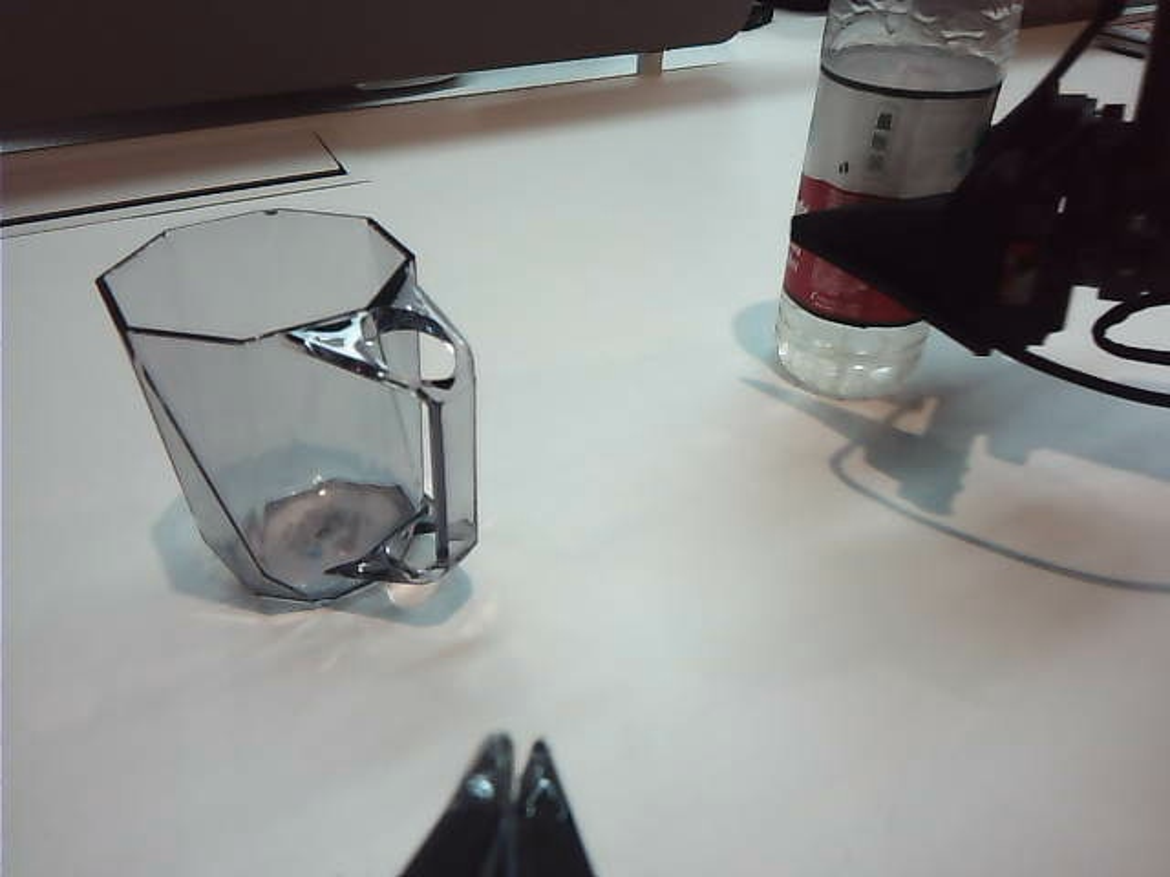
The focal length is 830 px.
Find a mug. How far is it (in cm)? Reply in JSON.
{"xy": [293, 402], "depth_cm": 22.2}
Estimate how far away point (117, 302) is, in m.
0.23
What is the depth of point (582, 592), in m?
0.28
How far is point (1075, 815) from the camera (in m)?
0.22
